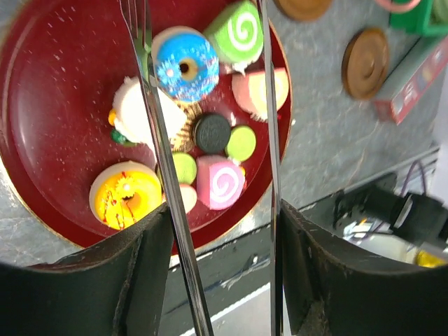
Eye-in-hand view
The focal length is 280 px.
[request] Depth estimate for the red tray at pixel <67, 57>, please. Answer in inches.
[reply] Around 8.9 inches.
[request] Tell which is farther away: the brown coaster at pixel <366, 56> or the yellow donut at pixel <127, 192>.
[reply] The brown coaster.
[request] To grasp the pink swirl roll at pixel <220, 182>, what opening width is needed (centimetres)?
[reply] Around 5.5 centimetres.
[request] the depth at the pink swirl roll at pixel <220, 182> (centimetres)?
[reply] Around 30.7 centimetres.
